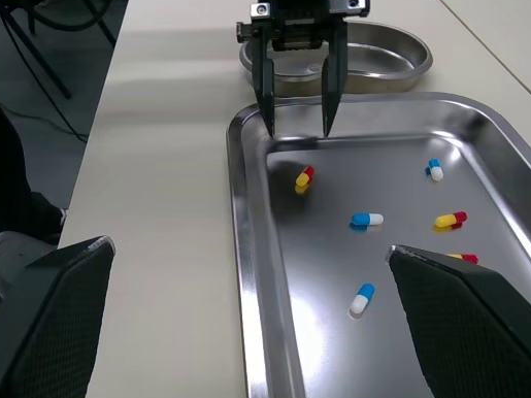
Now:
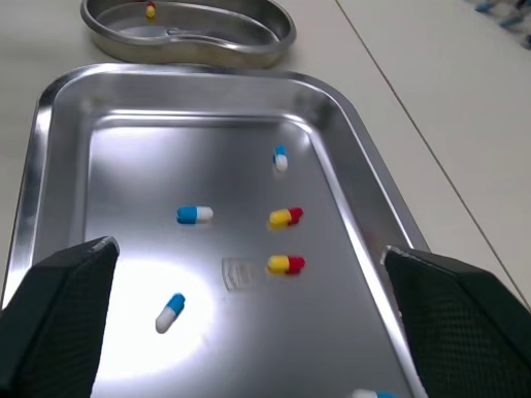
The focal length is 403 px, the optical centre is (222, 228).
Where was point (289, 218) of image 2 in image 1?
[454, 221]
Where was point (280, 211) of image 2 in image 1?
[446, 216]
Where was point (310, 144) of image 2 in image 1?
[461, 156]
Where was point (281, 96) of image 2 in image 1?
[428, 115]
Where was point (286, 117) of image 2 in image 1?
[433, 133]
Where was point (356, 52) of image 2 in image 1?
[490, 66]
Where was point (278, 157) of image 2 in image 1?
[433, 169]
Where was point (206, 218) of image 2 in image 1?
[378, 222]
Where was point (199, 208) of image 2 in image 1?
[371, 215]
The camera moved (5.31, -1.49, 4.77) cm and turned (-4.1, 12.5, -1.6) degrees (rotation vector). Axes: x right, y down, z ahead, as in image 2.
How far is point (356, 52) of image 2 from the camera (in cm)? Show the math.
Same point in image 1: (490, 66)
Lens distortion: too large to triangulate
Depth ≈ 37.4 cm
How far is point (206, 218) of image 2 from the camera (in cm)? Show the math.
Same point in image 1: (378, 222)
Lens distortion: small
Corrected for the turn = (378, 222) rotated by (4.1, -12.5, 1.6) degrees = (284, 197)
Disparity in x = 284 − 206 = 78 px
Pixels from centre = 284 − 222 = 62 px
Depth = (focal length × move right − pixels from centre × move ahead) ÷ disparity = (403 × 5.31 − 62 × 4.77) ÷ 78 = (2139.93 − 295.74) ÷ 78 = 1844.19 ÷ 78 = 23.6 cm
